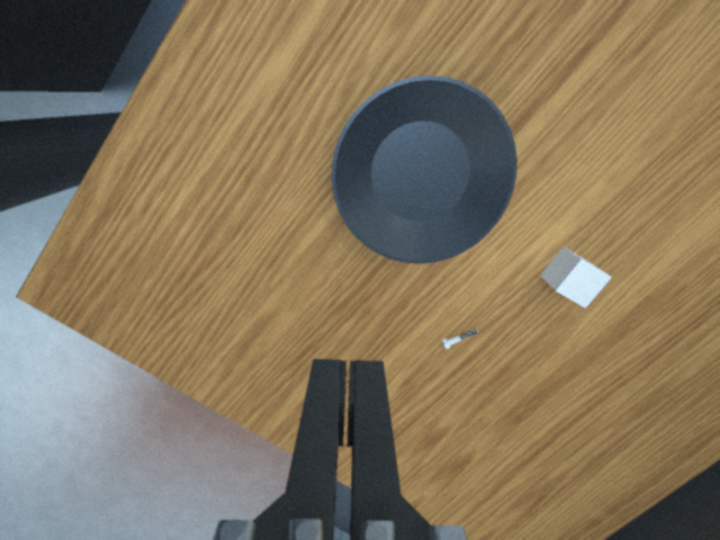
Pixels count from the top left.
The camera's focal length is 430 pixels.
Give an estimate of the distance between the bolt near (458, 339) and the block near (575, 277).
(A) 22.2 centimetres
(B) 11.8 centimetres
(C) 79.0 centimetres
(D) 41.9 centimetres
(B)
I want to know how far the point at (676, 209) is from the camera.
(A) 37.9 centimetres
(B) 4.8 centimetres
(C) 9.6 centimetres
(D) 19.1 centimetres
(A)
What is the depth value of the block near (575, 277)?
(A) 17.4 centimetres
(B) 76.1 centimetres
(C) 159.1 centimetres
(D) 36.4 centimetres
(D)
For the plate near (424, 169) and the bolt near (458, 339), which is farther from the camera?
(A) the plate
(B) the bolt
(B)
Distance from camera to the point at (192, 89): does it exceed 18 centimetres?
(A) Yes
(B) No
(A)
